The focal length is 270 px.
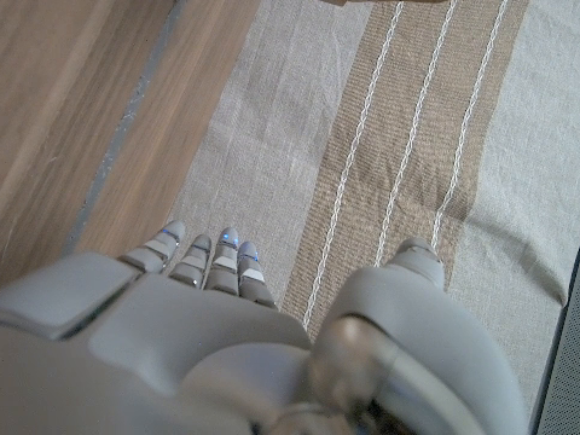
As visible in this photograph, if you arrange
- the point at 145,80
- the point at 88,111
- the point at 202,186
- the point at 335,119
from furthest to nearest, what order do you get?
1. the point at 335,119
2. the point at 202,186
3. the point at 145,80
4. the point at 88,111

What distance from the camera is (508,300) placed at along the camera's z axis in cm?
60.7

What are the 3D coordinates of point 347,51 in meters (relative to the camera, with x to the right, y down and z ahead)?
(0.116, -0.319, 0.585)

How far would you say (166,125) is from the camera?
33.1cm

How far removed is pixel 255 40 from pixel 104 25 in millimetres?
432

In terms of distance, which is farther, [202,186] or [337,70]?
[337,70]

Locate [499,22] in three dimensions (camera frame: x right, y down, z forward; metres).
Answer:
(0.457, -0.396, 0.654)

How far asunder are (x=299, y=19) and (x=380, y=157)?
1.024 ft

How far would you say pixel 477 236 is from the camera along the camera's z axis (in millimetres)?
603

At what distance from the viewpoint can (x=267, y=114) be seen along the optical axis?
1.784ft

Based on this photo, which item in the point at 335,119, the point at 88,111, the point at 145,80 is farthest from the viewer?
the point at 335,119

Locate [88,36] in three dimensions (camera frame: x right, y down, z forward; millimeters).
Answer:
(-133, -110, 168)

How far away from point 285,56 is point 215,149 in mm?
230

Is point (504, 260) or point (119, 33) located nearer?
point (119, 33)

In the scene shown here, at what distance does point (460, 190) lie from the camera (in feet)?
1.940

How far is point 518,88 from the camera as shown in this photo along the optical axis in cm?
65.0

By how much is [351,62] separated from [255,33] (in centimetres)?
20.4

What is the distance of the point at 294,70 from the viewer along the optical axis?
560mm

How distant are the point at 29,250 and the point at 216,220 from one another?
32.7 centimetres

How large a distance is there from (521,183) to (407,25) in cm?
39.6

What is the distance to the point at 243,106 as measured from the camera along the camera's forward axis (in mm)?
536

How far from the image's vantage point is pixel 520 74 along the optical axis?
0.653m
